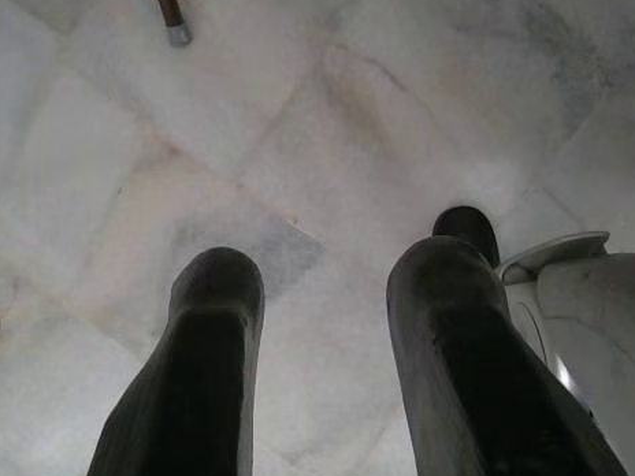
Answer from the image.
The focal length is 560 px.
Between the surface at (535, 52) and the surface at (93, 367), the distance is 62.6 cm.
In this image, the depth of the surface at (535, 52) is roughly 60.3 cm.
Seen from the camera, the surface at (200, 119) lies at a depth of 63.5 cm.
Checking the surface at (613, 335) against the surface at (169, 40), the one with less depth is the surface at (613, 335).
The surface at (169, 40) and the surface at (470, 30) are 33.5 cm apart.
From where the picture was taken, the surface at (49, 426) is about 68.3 cm away.
